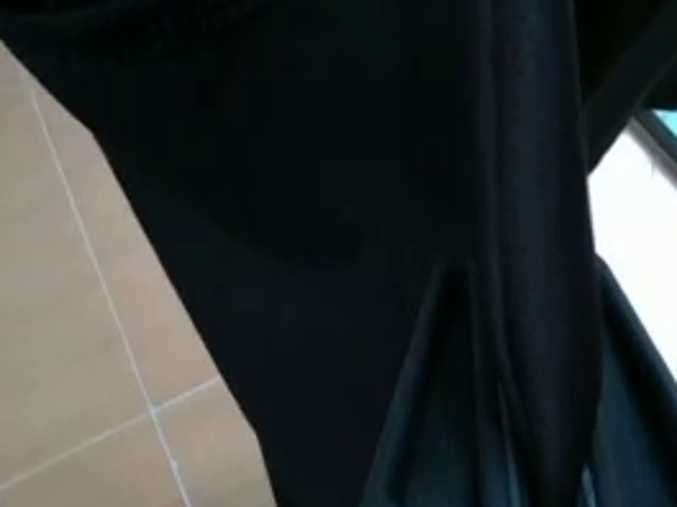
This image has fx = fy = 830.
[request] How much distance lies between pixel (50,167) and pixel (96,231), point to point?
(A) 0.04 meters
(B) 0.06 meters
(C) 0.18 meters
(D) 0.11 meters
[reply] C
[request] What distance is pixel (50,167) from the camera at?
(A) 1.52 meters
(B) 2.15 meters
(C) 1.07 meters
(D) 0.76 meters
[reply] A
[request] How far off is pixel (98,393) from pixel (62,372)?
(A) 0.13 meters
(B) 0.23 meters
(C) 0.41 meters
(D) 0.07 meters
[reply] D
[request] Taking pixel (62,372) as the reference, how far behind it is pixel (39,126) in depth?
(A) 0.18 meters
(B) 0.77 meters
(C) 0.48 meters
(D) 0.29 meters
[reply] D
